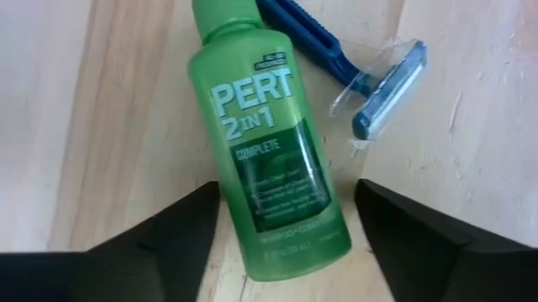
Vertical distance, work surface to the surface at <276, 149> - 1.1 in
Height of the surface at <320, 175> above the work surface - 1.0 in
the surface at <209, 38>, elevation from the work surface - 0.8 in
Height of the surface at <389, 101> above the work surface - 0.6 in
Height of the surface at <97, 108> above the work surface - 0.0 in
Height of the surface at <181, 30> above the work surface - 0.0 in
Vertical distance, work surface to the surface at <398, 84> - 0.6 in
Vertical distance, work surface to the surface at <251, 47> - 1.0 in
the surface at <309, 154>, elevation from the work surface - 1.0 in
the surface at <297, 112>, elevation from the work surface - 1.0 in
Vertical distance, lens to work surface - 4.2 in
